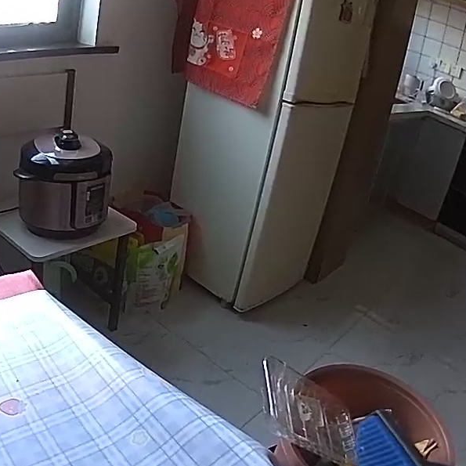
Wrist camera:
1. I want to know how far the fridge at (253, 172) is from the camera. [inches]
65.0
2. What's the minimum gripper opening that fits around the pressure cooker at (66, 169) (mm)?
267
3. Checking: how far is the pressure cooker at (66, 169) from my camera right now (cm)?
127.1
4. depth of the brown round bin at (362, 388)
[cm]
67.9
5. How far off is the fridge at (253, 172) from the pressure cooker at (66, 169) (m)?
0.696
